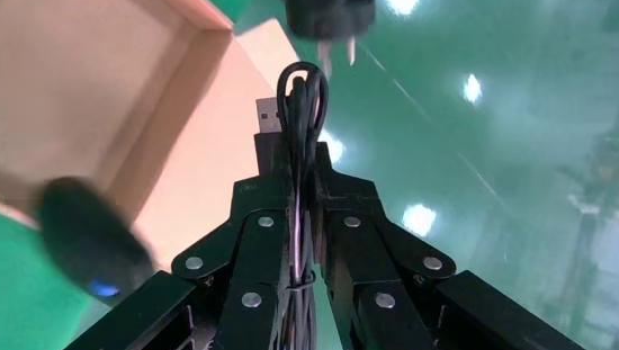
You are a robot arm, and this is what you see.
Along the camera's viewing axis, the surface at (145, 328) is 8 cm out.
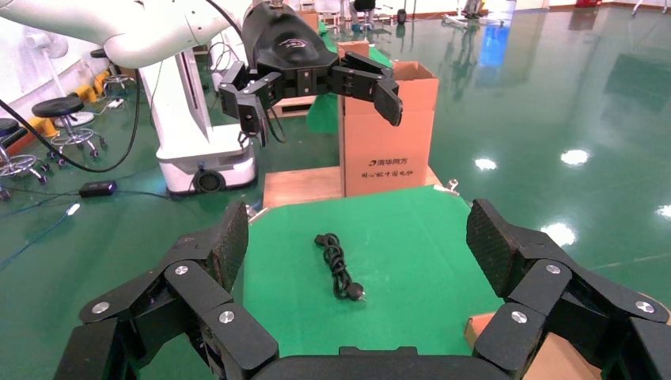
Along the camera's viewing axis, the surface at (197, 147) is 210 cm out.
